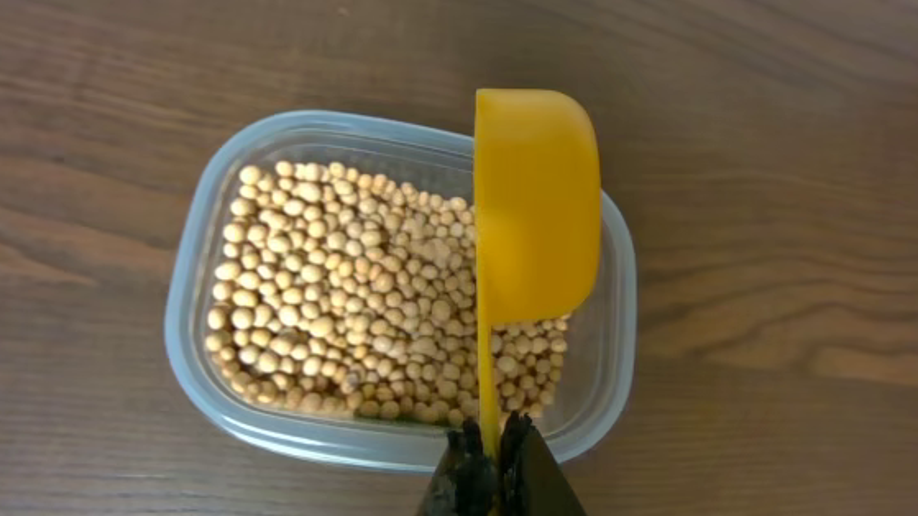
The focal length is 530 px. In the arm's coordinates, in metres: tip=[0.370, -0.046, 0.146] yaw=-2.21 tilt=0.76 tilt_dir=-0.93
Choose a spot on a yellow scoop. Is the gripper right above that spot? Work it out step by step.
Yellow scoop: pixel (532, 198)
Going straight down, the gripper lands at: (478, 478)
Gap right in the image ≈ 0.012 m
Gap up in the image ≈ 0.056 m
Image right, in the arm's axes = (cos(yaw), sin(yaw)) = (cos(-2.21), sin(-2.21)) = (-0.597, -0.803)
Image up, in the arm's axes = (-sin(yaw), cos(yaw)) = (0.803, -0.597)
Move = gap right × image right + gap up × image up = 0.012 × (-0.597, -0.803) + 0.056 × (0.803, -0.597) = (0.038, -0.043) m
New position = tip + move = (0.370, -0.046) + (0.038, -0.043) = (0.408, -0.089) m
Distance to move = √(0.038² + (-0.043)²) = 0.057 m
Lined up (within 0.02 m)? 0.057 ≥ 0.02, so no
